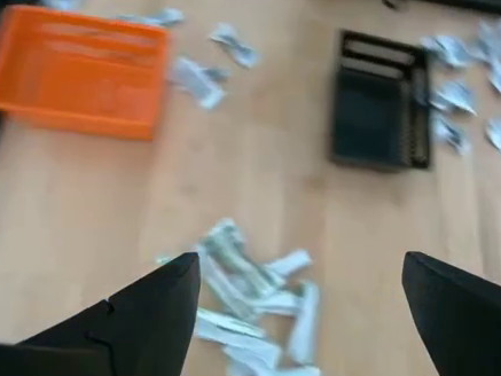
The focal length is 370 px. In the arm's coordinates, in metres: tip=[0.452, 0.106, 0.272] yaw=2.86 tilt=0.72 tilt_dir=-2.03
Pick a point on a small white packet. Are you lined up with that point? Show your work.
Small white packet: at (245, 56)
Spot straight below the gripper: (235, 314)
Offset right in the picture ~ 0.002 m
Offset up in the picture ~ 0.297 m
Picture right, in the arm's axes = (cos(yaw), sin(yaw)) = (cos(2.86), sin(2.86)) = (-0.961, 0.278)
Picture up, in the arm's axes = (-sin(yaw), cos(yaw)) = (-0.278, -0.961)
Move = offset right * picture right + offset up * picture up = 0.002 * (-0.961, 0.278) + 0.297 * (-0.278, -0.961) = (-0.084, -0.285) m
Target = tip + move = (0.452, 0.106) + (-0.084, -0.285) = (0.368, -0.179) m
Length of the move = sqrt((-0.084)**2 + (-0.285)**2) = 0.297 m
Lined up (within 0.02 m)? 0.297 >= 0.02, so no
